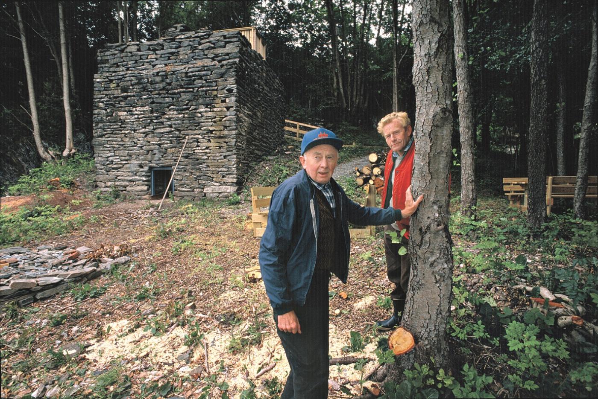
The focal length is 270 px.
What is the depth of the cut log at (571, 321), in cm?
228.5
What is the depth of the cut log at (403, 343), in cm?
203.9
